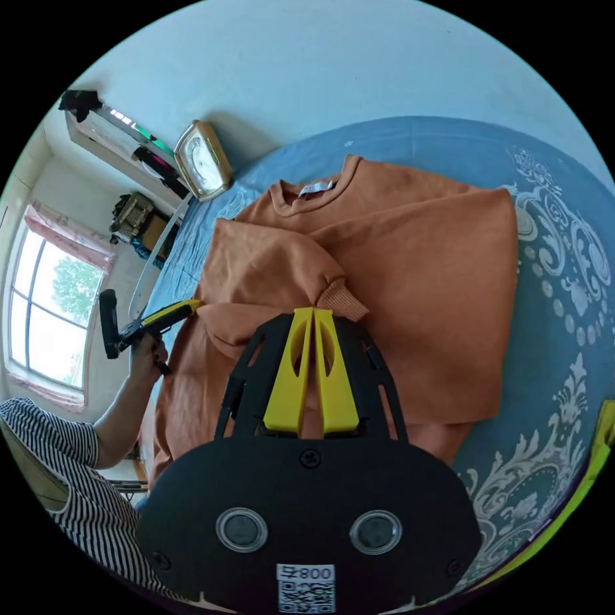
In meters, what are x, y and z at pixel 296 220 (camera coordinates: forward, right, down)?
(0.386, -0.024, -0.191)

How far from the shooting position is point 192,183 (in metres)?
0.99

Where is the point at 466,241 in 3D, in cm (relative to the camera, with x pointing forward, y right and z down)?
(17.0, 19.5, -8.3)

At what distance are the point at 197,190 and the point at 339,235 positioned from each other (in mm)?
1300

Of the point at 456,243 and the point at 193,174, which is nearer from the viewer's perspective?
the point at 456,243

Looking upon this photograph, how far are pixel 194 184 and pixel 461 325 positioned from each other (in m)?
1.54

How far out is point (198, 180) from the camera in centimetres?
94.9

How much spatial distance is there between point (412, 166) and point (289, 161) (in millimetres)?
468

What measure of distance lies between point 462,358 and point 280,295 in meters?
0.27

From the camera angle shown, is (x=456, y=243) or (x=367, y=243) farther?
(x=367, y=243)

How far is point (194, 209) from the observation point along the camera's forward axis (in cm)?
108.9

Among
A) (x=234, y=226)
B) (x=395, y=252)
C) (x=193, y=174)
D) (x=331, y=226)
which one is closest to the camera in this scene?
(x=395, y=252)

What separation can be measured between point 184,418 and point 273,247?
19.98 inches

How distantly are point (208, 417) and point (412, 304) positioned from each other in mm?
456

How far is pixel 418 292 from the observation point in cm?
19.7

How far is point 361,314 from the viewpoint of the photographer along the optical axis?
0.21 meters

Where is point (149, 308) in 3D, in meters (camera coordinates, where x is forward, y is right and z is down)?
(0.976, -1.045, -0.007)

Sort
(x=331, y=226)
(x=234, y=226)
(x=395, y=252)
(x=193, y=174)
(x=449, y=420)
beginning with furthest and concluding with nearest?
(x=193, y=174) > (x=234, y=226) > (x=331, y=226) > (x=395, y=252) > (x=449, y=420)

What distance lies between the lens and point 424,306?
188mm

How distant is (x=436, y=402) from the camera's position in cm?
13.9

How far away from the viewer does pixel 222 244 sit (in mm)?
504

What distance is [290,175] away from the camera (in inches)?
20.31

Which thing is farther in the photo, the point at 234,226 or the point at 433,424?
the point at 234,226
